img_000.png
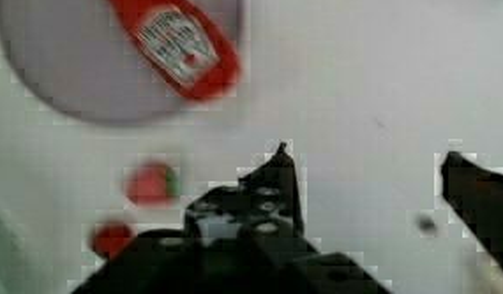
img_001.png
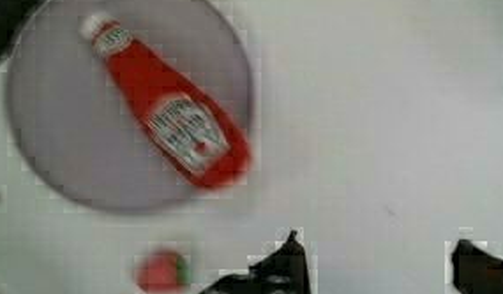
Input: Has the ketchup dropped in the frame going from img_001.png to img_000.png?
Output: no
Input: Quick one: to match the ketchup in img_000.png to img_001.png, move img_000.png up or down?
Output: down
